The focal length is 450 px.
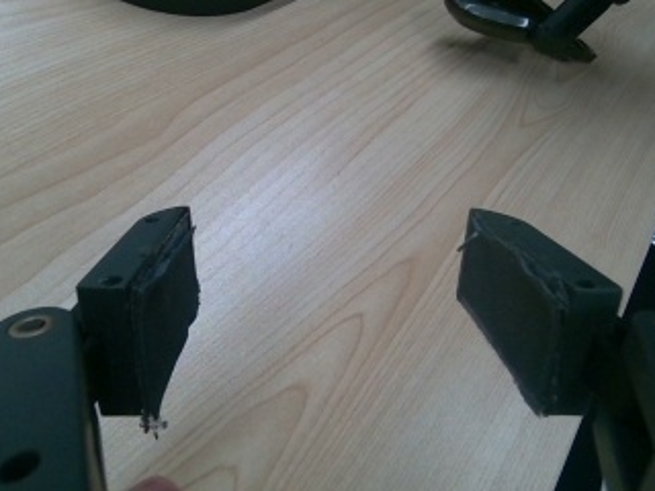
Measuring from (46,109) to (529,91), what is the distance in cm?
28.9

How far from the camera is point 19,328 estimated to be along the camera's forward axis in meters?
0.07

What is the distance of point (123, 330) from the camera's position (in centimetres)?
7.3

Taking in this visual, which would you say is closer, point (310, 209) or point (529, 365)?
point (529, 365)

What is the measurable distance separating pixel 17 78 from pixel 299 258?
5.89 inches

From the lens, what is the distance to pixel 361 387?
0.17 m

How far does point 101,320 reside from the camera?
7.2 cm

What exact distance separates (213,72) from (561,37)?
21.1cm

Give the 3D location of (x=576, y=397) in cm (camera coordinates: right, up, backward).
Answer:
(4.3, -2.7, -8.0)

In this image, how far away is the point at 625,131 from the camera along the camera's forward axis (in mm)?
319

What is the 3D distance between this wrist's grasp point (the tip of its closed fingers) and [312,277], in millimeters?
82

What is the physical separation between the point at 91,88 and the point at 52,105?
0.02m

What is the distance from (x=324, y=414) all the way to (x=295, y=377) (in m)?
0.02

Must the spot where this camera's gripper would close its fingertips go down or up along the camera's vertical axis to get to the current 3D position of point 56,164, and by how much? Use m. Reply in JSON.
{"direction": "up", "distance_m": 0.029}

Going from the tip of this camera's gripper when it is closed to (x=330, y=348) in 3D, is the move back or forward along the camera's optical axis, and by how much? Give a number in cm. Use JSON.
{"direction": "forward", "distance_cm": 6.7}

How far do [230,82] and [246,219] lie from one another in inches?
3.26

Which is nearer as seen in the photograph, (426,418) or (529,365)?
(529,365)

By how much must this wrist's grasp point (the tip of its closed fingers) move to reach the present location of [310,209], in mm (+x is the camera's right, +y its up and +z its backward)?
(-6, 12, -96)

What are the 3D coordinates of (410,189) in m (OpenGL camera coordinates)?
(0.042, 0.029, -0.230)

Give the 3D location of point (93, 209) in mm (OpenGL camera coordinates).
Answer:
(-94, 14, -171)

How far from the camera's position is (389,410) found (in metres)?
0.17

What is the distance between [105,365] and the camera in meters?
0.07

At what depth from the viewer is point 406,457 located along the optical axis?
6.48 inches

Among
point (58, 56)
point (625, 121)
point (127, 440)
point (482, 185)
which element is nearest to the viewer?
point (127, 440)

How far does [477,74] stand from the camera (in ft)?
0.98

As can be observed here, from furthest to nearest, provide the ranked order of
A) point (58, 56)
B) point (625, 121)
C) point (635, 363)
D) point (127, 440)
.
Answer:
point (625, 121) > point (58, 56) > point (127, 440) > point (635, 363)

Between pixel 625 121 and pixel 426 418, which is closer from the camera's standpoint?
pixel 426 418
